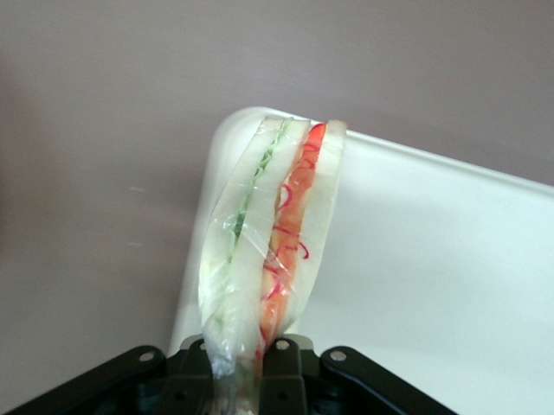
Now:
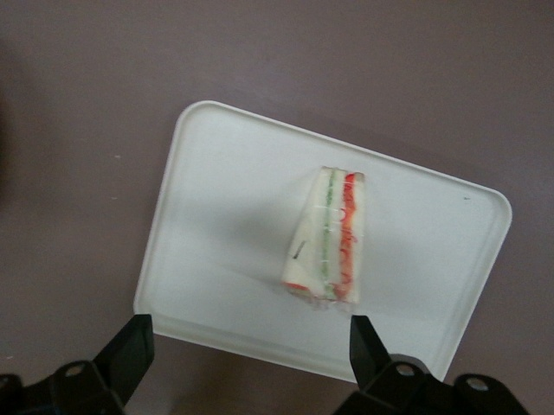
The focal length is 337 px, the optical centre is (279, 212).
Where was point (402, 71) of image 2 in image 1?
[537, 48]
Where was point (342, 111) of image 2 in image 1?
[444, 113]
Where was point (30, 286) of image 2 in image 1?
[29, 355]
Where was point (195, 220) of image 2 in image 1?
hidden
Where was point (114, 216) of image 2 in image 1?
[131, 265]
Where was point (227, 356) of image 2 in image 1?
out of view
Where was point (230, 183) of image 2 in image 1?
hidden
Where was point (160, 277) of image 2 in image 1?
hidden
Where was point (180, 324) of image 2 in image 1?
hidden
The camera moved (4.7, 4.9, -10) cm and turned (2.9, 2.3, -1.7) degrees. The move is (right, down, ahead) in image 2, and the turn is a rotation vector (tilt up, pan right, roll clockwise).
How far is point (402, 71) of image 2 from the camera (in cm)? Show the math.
Match in image 1: (537, 48)
Lens distortion: small
With the camera's turn undone = (537, 48) rotated by (-2.9, -2.3, 1.7) degrees = (515, 80)
Shift in x = 515 − 402 = 113 px
Pixels from centre = 515 − 279 = 236 px
Depth = (focal length × move right − pixels from centre × move ahead) / shift = (337 × 4.7 − 236 × (-10)) / 113 = (1583.9 − (-2360)) / 113 = 3943.9 / 113 = 34.9 cm
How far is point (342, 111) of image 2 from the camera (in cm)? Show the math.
Match in image 1: (444, 113)
Lens distortion: small
With the camera's turn undone = (444, 113) rotated by (-2.9, -2.3, 1.7) degrees = (428, 137)
Shift in x = 428 − 342 = 86 px
Pixels from centre = 428 − 279 = 149 px
Depth = (focal length × move right − pixels from centre × move ahead) / shift = (337 × 4.7 − 149 × (-10)) / 86 = (1583.9 − (-1490)) / 86 = 3073.9 / 86 = 35.7 cm
